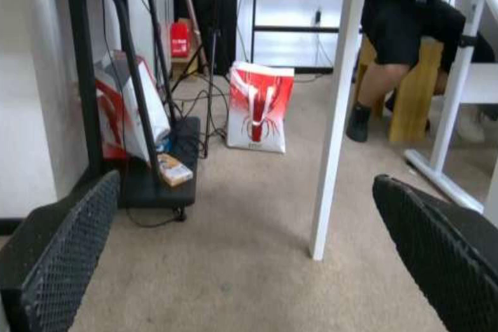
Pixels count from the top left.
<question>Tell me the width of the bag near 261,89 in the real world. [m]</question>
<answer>0.27</answer>
